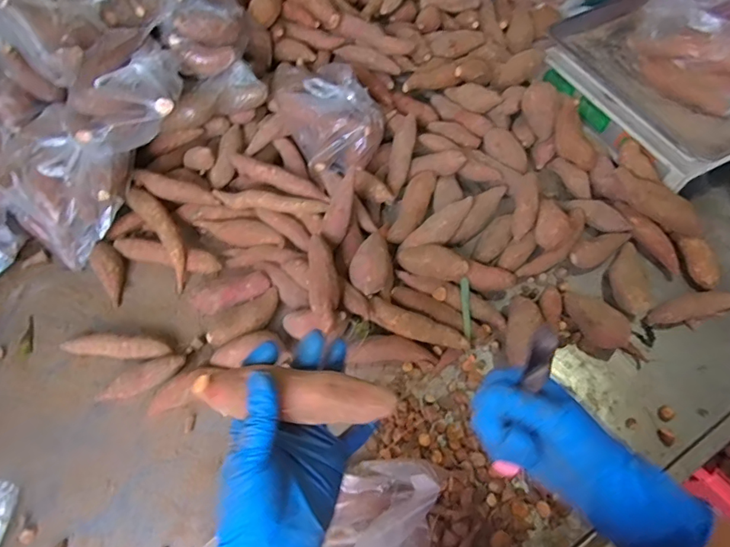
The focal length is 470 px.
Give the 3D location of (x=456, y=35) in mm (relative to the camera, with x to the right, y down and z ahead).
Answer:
(165, -431, 851)

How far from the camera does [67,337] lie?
0.60 m

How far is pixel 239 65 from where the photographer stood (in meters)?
0.67

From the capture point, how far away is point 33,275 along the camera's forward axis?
65.9 centimetres

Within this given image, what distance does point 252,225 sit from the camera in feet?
2.12

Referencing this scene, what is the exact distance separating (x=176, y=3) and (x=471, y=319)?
1.857ft

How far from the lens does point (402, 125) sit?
715 millimetres

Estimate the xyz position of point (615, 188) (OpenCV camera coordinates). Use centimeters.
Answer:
(35.5, -12.0, 66.6)

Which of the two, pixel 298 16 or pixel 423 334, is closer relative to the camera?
pixel 423 334

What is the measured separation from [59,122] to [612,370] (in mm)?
752

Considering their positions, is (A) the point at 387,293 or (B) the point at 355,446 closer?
(B) the point at 355,446

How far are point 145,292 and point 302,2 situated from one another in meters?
0.52

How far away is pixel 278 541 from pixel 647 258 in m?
0.60

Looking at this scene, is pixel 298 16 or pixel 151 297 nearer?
pixel 151 297

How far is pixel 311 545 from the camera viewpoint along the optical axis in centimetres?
27.1

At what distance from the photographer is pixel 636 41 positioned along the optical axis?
2.274 ft

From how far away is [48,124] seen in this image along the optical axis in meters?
0.61

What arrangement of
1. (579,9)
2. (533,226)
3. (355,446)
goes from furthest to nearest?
1. (579,9)
2. (533,226)
3. (355,446)

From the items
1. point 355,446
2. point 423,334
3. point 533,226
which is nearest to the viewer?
point 355,446

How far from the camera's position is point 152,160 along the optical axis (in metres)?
0.68

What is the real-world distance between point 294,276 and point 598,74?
22.12 inches

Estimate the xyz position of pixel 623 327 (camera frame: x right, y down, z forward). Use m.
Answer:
(0.299, 0.062, 0.547)

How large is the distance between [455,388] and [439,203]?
0.27 meters
